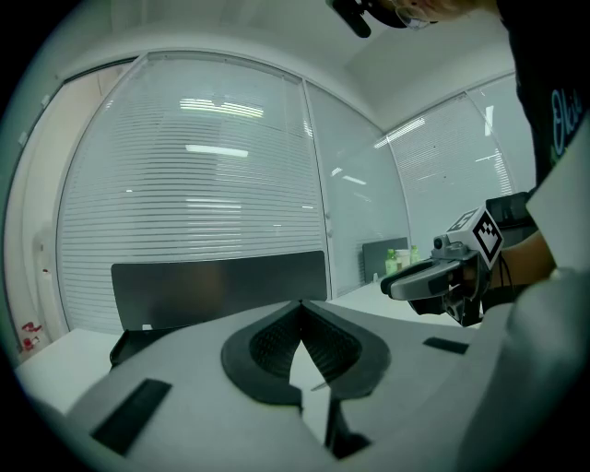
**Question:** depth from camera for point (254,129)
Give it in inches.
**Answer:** 22.1 inches

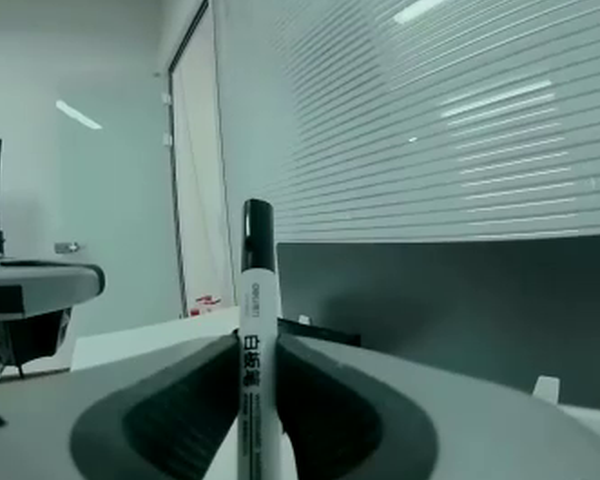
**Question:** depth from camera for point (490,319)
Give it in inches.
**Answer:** 14.9 inches

